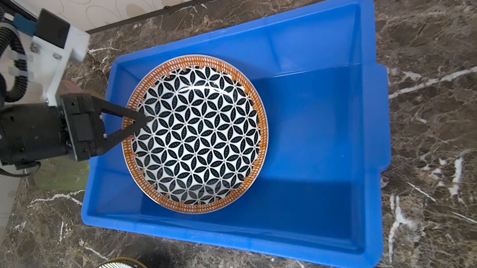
**Question:** Roughly how far is the black-white geometric plate at <194, 156> from the blue plastic bin at <307, 214> in the actual scene (centimetres)? No need to be exact.
**Answer:** 17

**Question:** Next: the blue plastic bin or the black-white geometric plate at <194, 156>, which is closer to the camera?
**Answer:** blue plastic bin

**Question:** For a two-finger grasp, how wide is the black-white geometric plate at <194, 156> (centimetres)? No need to be exact.
**Answer:** 18

